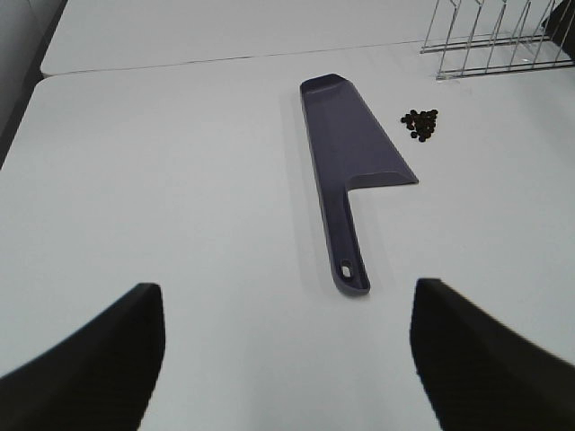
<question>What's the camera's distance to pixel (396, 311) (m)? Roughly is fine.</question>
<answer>Around 0.40 m</answer>
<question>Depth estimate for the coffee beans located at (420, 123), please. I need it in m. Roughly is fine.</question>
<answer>Around 0.57 m</answer>
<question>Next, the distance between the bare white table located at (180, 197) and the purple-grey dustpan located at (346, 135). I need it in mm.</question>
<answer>Around 216 mm</answer>
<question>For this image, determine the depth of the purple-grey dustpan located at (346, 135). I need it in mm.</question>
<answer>Around 551 mm</answer>
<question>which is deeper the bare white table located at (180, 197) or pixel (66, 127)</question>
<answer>Pixel (66, 127)</answer>
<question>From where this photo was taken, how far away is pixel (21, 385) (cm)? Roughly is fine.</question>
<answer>Around 7 cm</answer>
